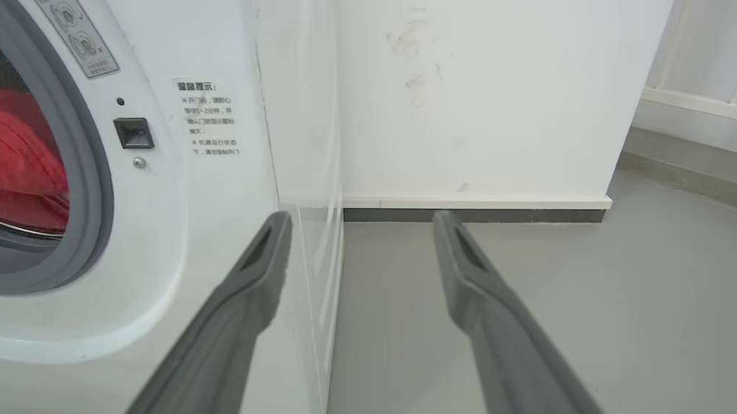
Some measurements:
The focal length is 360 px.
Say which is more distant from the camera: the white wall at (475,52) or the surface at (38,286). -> white wall at (475,52)
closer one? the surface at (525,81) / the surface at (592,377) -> surface at (592,377)
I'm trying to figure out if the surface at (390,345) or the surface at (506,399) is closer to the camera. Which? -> surface at (506,399)
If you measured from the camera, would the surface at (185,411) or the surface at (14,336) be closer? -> surface at (185,411)
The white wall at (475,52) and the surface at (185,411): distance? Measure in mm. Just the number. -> 824
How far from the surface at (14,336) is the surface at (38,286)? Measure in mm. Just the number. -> 110
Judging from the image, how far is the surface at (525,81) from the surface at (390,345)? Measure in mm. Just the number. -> 614
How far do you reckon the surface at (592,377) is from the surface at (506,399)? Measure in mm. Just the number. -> 680
